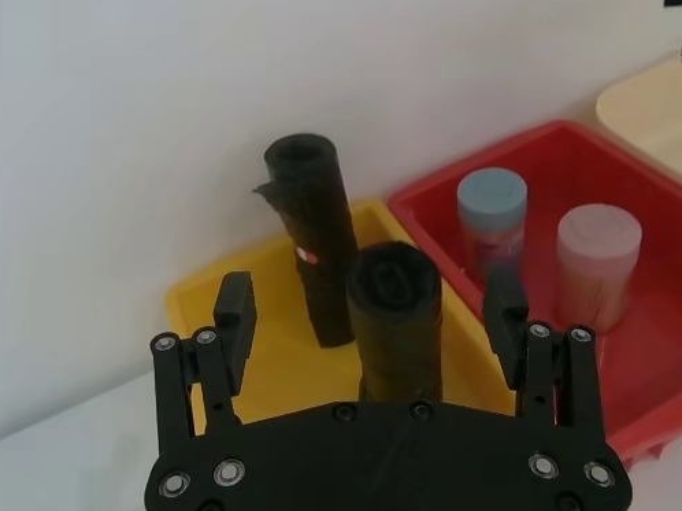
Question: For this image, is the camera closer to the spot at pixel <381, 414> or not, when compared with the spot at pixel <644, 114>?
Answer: Yep.

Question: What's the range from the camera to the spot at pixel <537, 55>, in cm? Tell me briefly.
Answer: Depth: 42.6 centimeters.

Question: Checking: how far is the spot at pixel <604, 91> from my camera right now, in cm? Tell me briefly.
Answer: About 47.9 centimeters from the camera.

